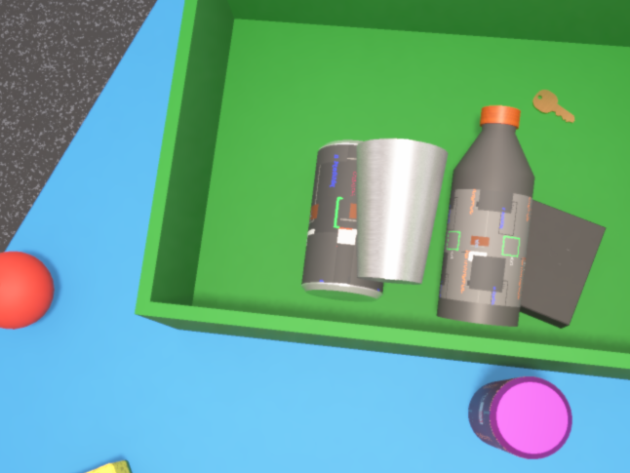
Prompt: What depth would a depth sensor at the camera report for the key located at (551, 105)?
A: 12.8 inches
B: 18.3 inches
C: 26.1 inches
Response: C: 26.1 inches

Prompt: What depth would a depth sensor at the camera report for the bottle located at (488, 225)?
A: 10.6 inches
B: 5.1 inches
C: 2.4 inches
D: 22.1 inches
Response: D: 22.1 inches

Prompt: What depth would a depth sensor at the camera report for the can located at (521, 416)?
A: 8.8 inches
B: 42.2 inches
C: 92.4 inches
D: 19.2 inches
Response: D: 19.2 inches

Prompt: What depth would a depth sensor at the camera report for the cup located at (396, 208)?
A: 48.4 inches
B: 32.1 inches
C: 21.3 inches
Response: C: 21.3 inches

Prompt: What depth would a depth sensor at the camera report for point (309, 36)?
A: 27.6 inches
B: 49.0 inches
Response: A: 27.6 inches

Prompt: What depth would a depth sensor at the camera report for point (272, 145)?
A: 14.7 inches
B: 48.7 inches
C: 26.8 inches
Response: C: 26.8 inches

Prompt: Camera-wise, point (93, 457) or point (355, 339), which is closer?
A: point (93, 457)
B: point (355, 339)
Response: B: point (355, 339)

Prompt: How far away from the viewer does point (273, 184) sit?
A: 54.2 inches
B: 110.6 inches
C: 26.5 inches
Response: C: 26.5 inches

